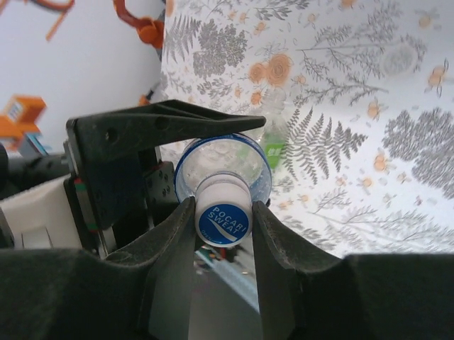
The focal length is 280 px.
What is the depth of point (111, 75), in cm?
67.0
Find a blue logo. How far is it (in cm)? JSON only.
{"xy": [223, 223], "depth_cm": 13.0}
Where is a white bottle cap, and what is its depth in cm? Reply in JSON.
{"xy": [223, 195], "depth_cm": 13.1}
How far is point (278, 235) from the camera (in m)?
0.093
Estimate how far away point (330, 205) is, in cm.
35.7
